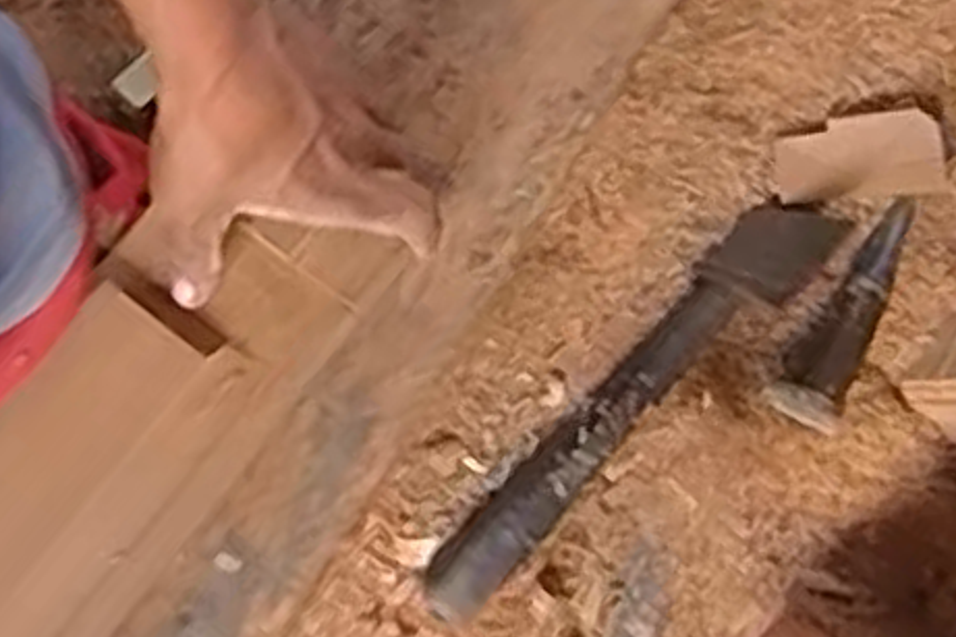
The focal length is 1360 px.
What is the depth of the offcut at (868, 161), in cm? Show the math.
Edge pixels: (771, 172), (946, 151)
Physical size ≈ 11.7 cm
Size in the image = √((946 − 771)² + (172 − 151)²) = 176 px
Depth = focal length × physical size ÷ size in the image = 1360 × 11.7 ÷ 176 = 90.4 cm
